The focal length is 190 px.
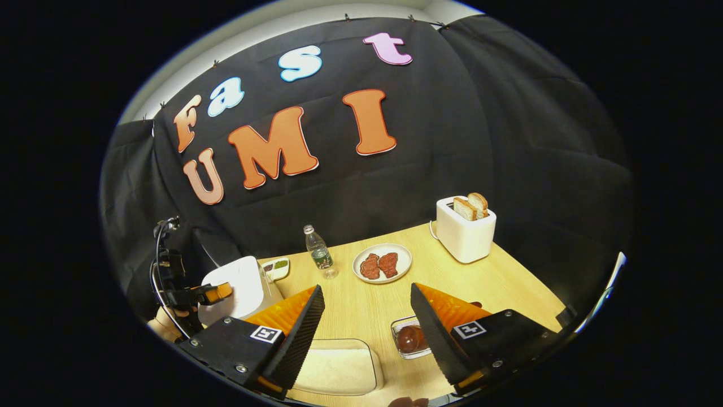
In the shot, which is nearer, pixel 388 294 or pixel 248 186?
pixel 388 294

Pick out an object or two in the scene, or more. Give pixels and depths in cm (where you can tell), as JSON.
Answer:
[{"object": "wooden spoon", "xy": [412, 338]}, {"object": "counter", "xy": [497, 283], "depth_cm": 33.2}]

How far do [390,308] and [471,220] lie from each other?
339 mm

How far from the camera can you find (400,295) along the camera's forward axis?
0.423 meters

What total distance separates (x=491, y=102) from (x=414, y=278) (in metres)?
0.888

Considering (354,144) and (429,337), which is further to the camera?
(354,144)

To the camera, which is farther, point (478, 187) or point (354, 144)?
point (478, 187)

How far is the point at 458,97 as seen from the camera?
567 mm

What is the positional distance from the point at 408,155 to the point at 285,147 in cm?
48.7

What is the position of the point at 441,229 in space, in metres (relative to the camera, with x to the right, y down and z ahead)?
(0.263, 0.085, 0.566)

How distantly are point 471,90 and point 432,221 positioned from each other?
746 millimetres

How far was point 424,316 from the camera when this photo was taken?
0.327 ft

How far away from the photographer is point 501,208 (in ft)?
2.236

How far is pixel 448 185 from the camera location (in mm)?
725

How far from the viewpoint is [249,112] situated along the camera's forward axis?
0.542m

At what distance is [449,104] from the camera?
0.583 m

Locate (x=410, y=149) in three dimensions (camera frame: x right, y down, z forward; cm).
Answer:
(18.2, -25.9, 66.2)

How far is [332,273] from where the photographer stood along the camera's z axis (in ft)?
1.879
